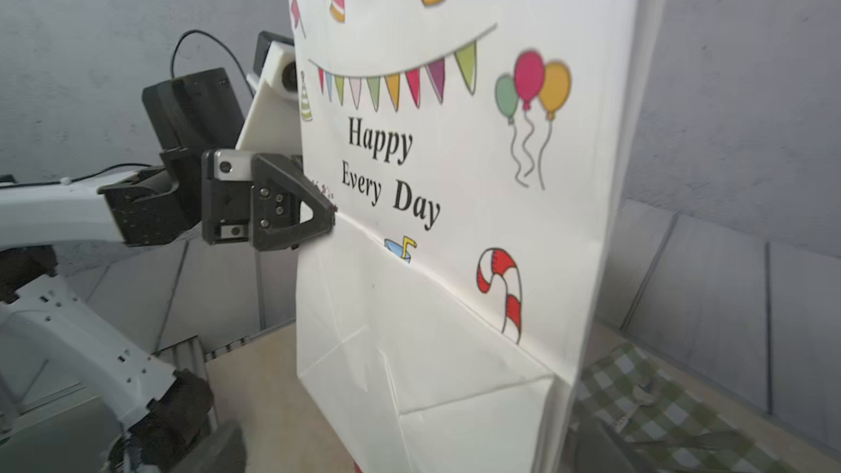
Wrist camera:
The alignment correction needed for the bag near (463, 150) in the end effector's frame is 17 millimeters to the right and 46 millimeters up.
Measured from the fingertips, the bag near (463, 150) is 86 millimeters away.
